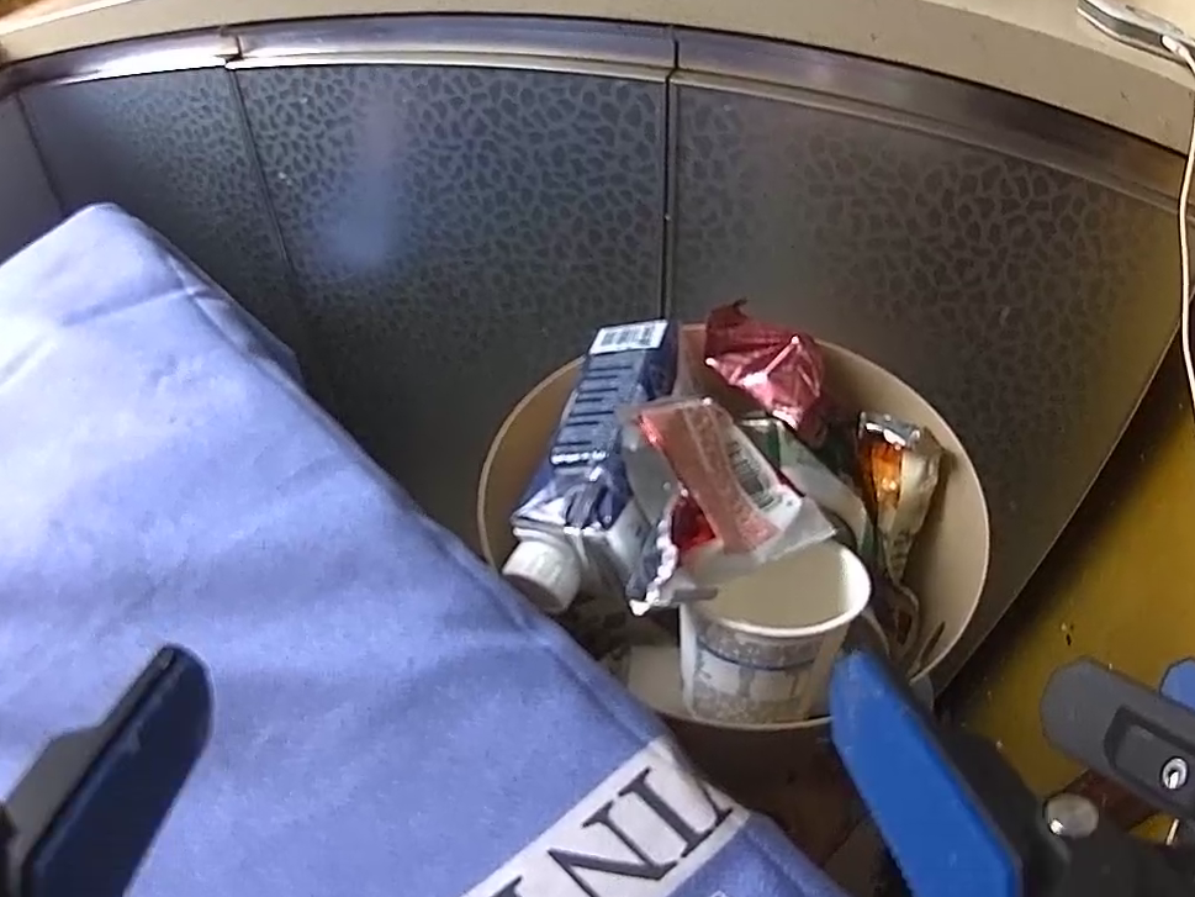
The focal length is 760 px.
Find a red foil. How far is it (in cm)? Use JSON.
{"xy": [777, 365], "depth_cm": 33.7}
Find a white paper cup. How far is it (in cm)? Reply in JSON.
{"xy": [756, 650], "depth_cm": 23.0}
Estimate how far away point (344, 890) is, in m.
0.187
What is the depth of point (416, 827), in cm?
19.7
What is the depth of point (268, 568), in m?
0.243
